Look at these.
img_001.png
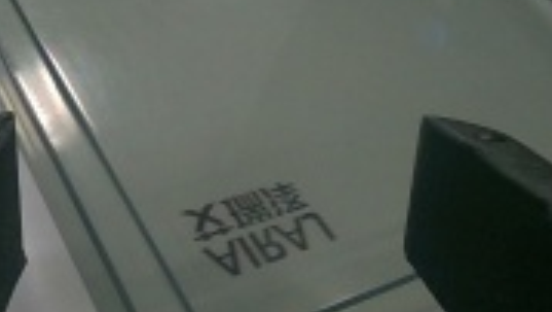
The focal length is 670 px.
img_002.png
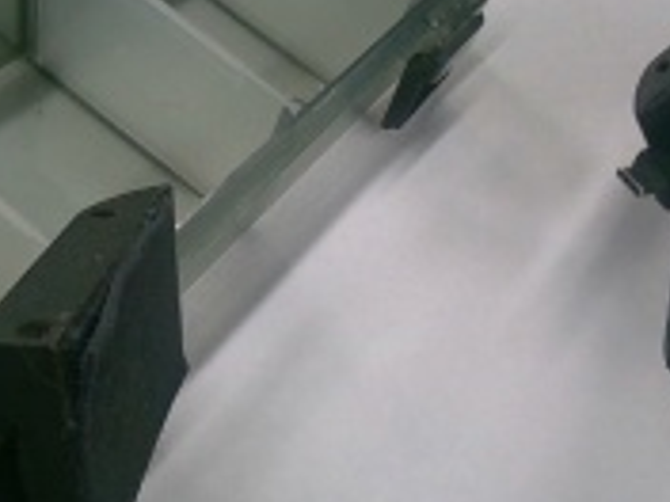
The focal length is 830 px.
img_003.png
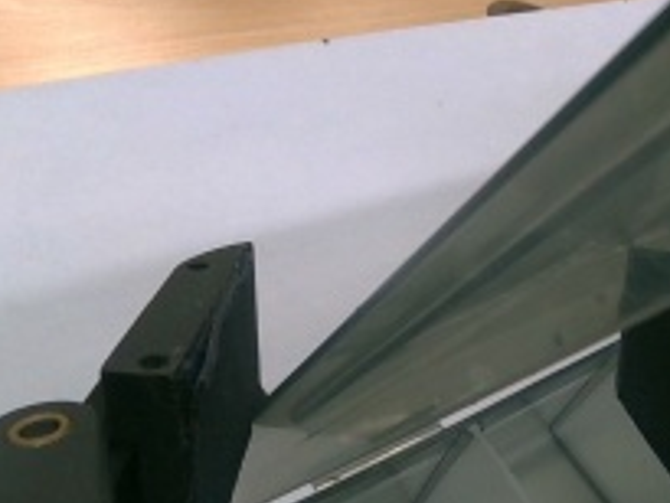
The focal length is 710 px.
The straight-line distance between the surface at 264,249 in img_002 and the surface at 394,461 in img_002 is 5.2 centimetres.
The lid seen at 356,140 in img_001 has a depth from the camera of 17.6 centimetres.
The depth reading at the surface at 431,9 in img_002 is 17.5 centimetres.
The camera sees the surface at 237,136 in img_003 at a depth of 25.3 centimetres.
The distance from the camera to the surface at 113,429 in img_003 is 7.6 centimetres.
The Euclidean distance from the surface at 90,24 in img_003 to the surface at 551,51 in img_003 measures 21.1 centimetres.
